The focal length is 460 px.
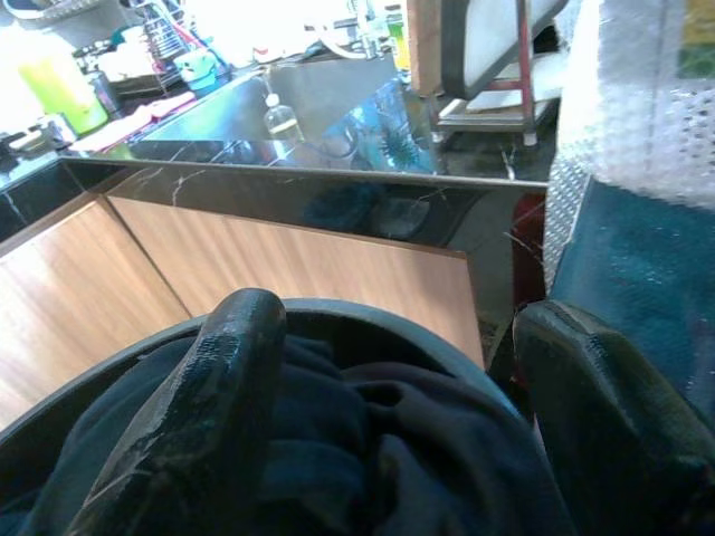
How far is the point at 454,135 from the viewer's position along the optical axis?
0.514 meters

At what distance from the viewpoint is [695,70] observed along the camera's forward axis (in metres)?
0.186

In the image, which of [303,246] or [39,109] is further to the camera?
[39,109]

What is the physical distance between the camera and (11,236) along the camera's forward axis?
3.399 feet

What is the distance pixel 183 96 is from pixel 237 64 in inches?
8.39

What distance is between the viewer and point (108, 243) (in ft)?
3.853

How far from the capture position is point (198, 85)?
1260 mm

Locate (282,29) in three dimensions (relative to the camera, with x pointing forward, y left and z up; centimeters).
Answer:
(115.8, 19.9, 61.3)

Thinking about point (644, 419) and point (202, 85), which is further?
point (202, 85)

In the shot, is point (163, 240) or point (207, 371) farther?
point (163, 240)

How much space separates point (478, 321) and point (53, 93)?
4.056 ft

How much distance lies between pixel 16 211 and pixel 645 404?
50.64 inches

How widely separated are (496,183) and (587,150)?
16.1 centimetres

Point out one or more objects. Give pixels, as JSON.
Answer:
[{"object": "dark counter", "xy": [280, 112]}]

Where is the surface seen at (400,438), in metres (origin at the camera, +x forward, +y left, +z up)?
(0.135, -0.012, -0.051)

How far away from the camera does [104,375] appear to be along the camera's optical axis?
0.721 feet

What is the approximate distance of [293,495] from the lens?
0.113m

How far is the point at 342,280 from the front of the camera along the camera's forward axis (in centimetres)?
74.2
